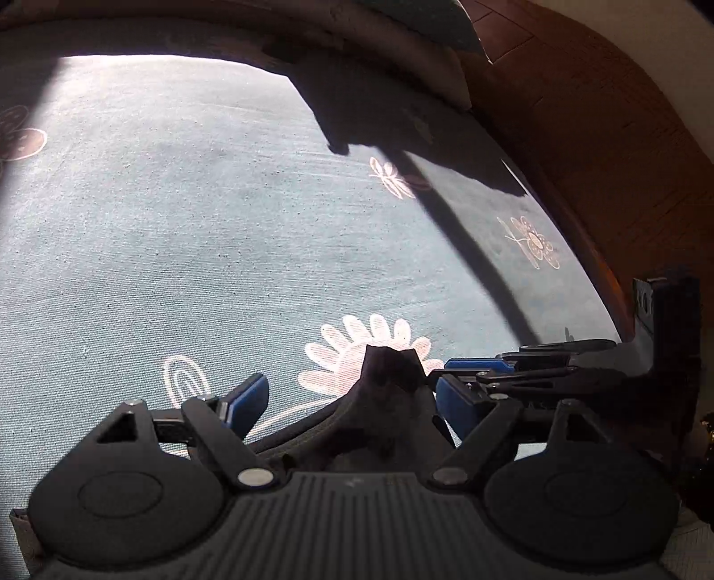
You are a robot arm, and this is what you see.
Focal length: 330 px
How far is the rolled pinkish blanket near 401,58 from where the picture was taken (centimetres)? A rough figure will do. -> 74 centimeters
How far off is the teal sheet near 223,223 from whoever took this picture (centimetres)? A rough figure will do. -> 25 centimeters
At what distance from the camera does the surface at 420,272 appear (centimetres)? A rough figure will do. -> 35 centimeters
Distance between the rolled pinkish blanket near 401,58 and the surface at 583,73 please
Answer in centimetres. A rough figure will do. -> 63 centimeters
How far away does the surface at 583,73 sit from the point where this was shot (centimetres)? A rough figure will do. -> 70 centimeters
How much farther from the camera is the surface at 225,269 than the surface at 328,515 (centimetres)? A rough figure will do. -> 18 centimeters
